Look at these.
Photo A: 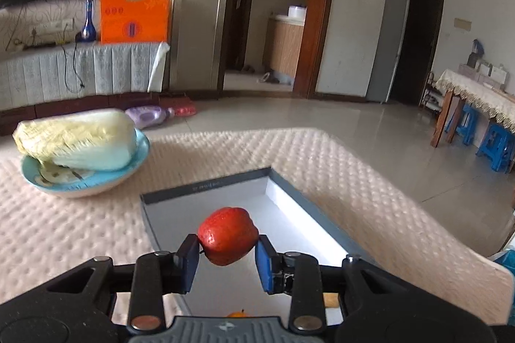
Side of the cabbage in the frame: left.
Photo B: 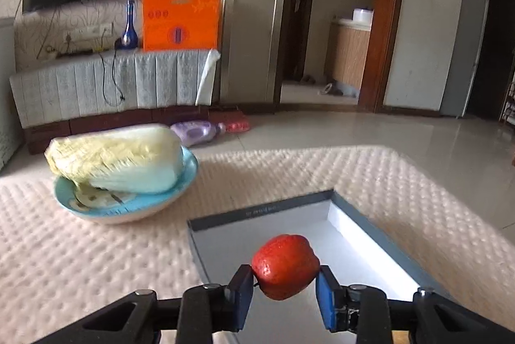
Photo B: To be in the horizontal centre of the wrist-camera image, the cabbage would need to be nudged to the right.
